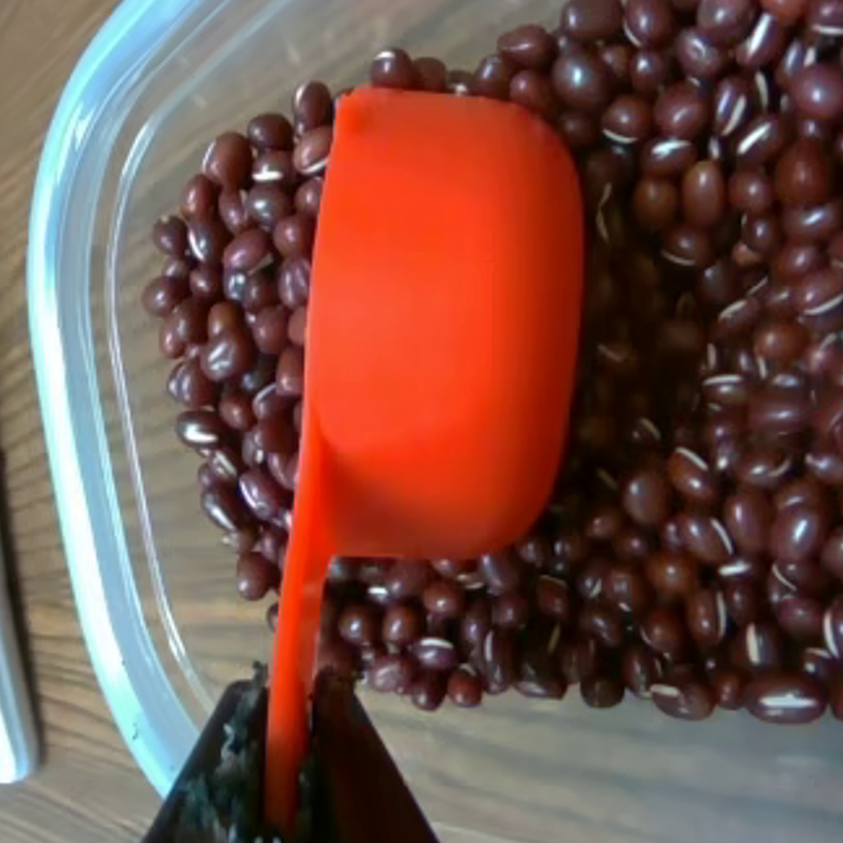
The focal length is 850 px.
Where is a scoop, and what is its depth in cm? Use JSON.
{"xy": [443, 287], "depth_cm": 8.8}
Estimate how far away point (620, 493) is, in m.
0.110
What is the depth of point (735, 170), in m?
0.102
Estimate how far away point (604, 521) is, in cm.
11.1
